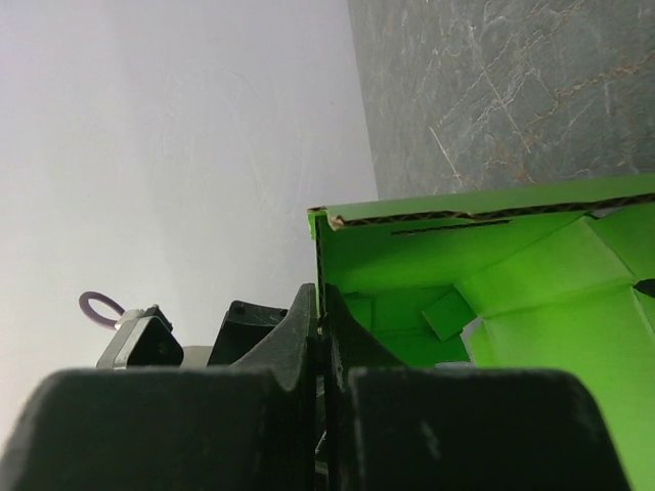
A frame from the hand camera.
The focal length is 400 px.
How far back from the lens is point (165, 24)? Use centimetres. ~66.3 cm.
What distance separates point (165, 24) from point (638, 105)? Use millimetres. ~737 mm.
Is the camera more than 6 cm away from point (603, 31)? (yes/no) Yes.
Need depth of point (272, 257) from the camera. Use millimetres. ~741 mm.
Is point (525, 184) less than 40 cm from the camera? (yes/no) Yes.
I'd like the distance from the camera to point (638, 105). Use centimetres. ~11.0 cm.
